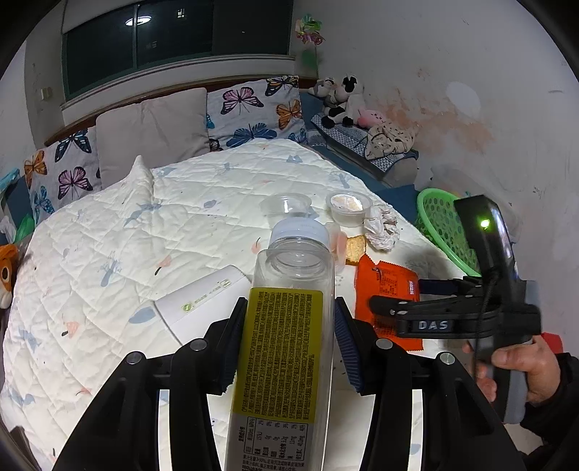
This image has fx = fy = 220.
**Question:** Which object, the bottle located at (286, 344) or the spot at (238, 148), has more distance to the camera?
[A] the spot at (238, 148) [B] the bottle located at (286, 344)
**Answer:** A

**Question:** Please tell me the depth of the spot at (192, 132) as seen from the camera.
[A] 141.7 cm [B] 362.9 cm [C] 88.6 cm [D] 226.8 cm
**Answer:** C

**Question:** What's farther from the viewpoint: the spot at (259, 340) or the spot at (299, 105)?
[A] the spot at (299, 105) [B] the spot at (259, 340)
**Answer:** A

**Question:** Depth of the spot at (455, 134) from the viewer?
[A] 762.4 cm [B] 161.6 cm [C] 351.0 cm [D] 74.4 cm
**Answer:** D

**Question:** Do you think the spot at (262, 182) or the spot at (409, 154) is closer to the camera?
[A] the spot at (262, 182) [B] the spot at (409, 154)
**Answer:** A

